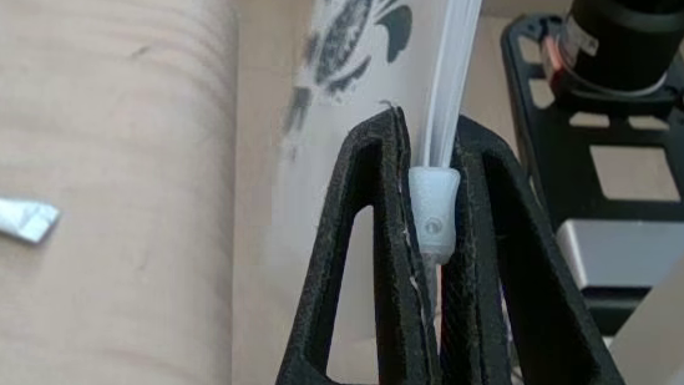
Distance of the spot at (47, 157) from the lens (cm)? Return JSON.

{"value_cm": 31.1}

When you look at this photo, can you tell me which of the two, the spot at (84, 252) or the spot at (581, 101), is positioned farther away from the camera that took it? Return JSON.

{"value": "spot at (581, 101)"}

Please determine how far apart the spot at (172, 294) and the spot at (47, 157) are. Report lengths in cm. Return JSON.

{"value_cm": 7.7}

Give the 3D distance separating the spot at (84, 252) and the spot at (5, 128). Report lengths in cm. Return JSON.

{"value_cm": 6.8}

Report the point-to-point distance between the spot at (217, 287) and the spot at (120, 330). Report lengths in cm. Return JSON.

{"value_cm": 4.4}

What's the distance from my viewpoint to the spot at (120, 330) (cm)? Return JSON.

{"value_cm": 27.1}

